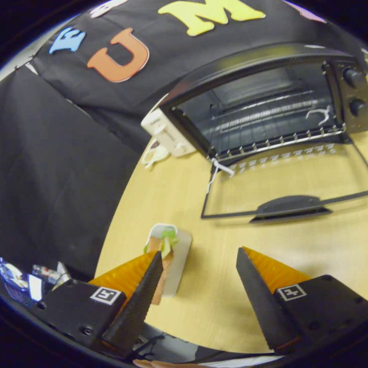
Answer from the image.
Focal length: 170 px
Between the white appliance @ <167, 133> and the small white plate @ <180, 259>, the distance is 30.5 centimetres.
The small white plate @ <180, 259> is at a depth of 24.3 centimetres.
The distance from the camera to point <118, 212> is 50.1 centimetres.
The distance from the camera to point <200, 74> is 23.5 centimetres.
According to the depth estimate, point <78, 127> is 72.1 centimetres from the camera.
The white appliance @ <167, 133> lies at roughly 37.8 centimetres from the camera.
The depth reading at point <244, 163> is 29.8 centimetres.
